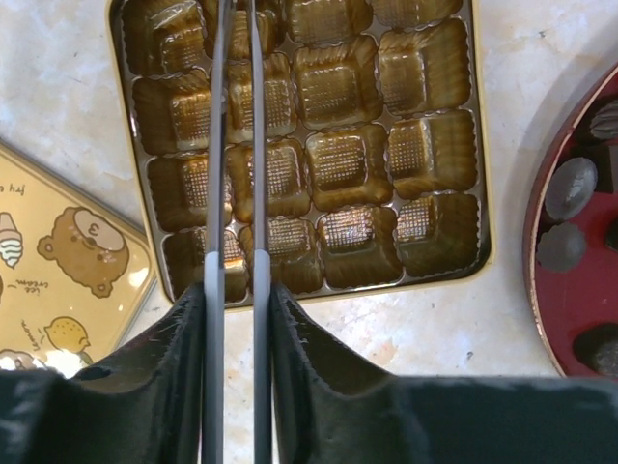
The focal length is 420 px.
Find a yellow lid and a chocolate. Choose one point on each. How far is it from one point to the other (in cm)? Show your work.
Yellow lid: pixel (14, 275), depth ≈ 29.5 cm
Chocolate: pixel (616, 115), depth ≈ 23.0 cm
Gap across the image ≈ 38.5 cm
Depth gap = 29.5 - 23.0 = 6.5 cm
Straight-line distance = √(gap across the image² + depth gap²) = √(38.5² + 6.5²) = 39.0 cm
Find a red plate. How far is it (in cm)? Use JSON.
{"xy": [587, 297], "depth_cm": 26.5}
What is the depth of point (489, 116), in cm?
25.5
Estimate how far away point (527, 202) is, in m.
0.262
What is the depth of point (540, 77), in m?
0.248
